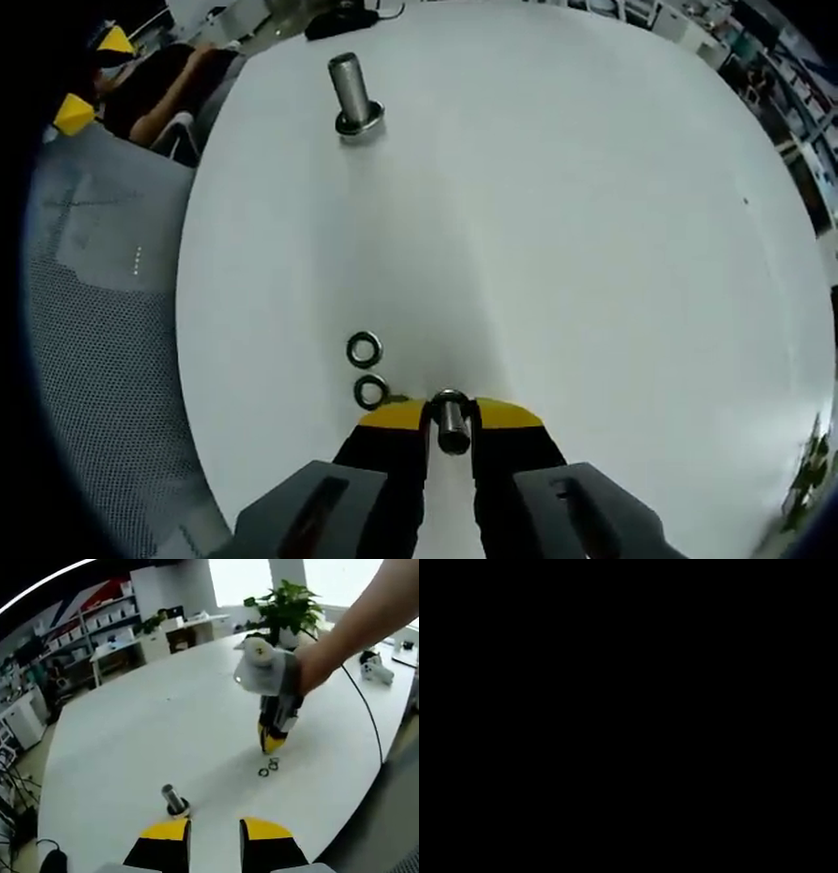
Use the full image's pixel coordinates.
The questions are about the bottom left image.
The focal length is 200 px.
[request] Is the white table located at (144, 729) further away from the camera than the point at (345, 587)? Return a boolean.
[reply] False
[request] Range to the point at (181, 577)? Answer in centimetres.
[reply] Roughly 430 cm
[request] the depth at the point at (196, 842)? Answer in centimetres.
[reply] Roughly 24 cm
